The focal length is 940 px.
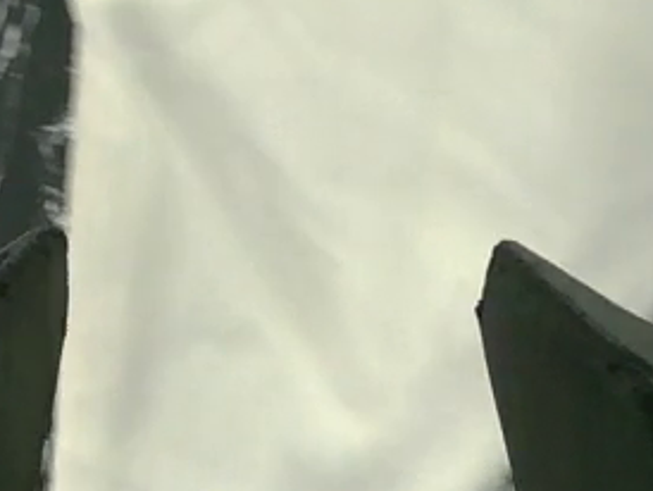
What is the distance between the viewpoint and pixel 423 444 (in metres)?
0.311

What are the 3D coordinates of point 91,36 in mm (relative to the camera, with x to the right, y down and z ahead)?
(-124, -110, 477)

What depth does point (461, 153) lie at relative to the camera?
30.1 centimetres

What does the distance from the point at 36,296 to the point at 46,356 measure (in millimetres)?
12

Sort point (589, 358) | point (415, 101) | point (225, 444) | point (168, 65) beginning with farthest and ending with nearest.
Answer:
point (168, 65) → point (225, 444) → point (415, 101) → point (589, 358)

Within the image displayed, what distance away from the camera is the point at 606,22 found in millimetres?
264

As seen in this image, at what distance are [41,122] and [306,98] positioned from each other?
223 mm

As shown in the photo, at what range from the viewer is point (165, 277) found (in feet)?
1.380

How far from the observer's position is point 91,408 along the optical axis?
46.5cm

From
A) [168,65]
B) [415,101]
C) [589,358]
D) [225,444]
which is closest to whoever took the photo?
[589,358]

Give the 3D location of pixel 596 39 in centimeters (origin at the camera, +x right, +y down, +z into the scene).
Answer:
(7.7, -5.9, 26.6)

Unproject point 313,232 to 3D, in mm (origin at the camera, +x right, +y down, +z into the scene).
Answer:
(-5, -6, 350)

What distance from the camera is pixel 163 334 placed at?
42.1 centimetres

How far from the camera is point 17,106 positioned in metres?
0.537

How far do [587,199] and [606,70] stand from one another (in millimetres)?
37

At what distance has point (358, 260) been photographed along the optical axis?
0.333 meters

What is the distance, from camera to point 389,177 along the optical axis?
323 mm

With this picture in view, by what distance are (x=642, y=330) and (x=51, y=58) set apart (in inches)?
18.09

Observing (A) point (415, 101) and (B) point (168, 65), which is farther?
(B) point (168, 65)

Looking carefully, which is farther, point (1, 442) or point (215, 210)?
point (215, 210)

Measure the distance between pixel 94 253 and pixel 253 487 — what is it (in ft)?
0.516

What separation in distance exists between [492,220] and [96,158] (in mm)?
247

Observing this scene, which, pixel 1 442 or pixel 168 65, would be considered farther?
pixel 168 65
